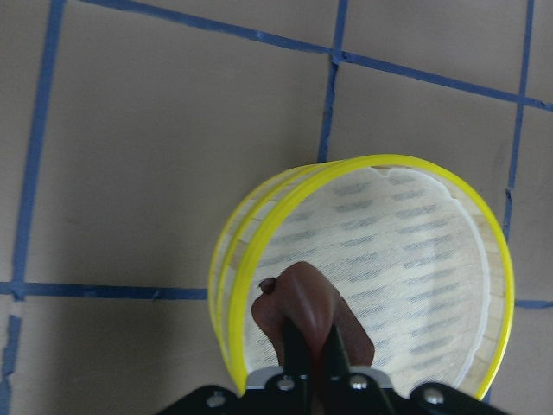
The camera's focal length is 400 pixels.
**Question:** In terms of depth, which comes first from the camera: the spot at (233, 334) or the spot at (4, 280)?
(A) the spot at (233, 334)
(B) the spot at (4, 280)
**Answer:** A

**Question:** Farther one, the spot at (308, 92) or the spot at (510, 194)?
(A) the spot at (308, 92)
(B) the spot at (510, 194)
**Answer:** B

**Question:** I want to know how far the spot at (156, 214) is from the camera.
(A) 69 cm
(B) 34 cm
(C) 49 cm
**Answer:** B

